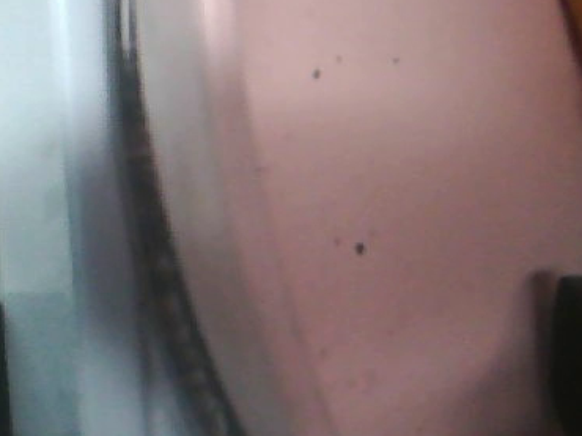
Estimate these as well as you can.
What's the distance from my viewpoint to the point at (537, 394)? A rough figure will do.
12 cm.

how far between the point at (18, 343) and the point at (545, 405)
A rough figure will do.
8 cm.

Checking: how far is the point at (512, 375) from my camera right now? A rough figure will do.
12 cm.

